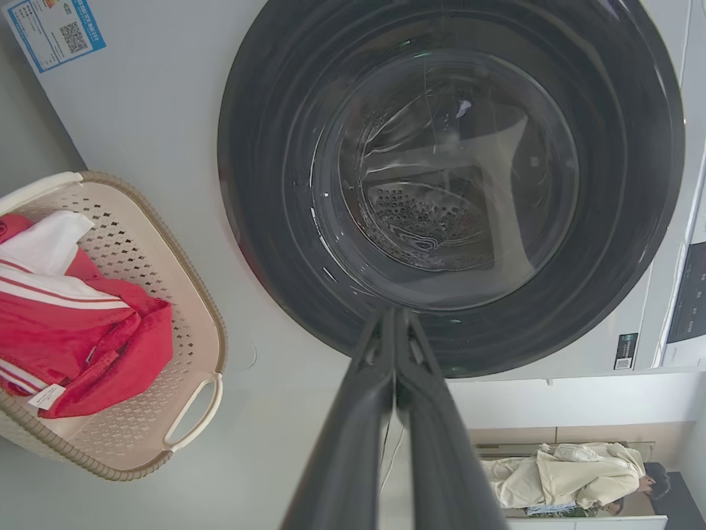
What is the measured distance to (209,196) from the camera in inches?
16.64

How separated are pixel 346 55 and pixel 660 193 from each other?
1.015 ft

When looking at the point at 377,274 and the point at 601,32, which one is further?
the point at 377,274

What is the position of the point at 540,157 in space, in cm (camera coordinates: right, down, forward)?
(19.3, -11.0, 34.8)

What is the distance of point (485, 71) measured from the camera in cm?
31.9

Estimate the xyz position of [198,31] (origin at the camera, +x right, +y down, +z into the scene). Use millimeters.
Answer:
(-138, -210, 333)

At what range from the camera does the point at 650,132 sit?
27.1 cm

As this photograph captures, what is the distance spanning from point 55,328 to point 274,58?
312mm

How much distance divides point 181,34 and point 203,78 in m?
0.039

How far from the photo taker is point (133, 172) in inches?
16.77

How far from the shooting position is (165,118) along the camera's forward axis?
38.4 centimetres

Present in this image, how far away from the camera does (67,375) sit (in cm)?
35.7

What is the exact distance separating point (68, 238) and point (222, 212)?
0.502 ft

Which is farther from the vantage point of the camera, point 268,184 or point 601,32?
point 268,184

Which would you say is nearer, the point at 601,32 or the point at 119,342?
the point at 601,32

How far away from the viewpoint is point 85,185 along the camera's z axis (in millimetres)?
356

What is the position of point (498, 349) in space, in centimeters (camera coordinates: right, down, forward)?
(16.5, 9.7, 39.2)

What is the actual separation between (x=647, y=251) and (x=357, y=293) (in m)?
0.305

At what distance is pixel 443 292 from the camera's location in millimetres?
439

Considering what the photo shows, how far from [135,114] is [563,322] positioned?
499 millimetres

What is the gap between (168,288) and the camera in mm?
450
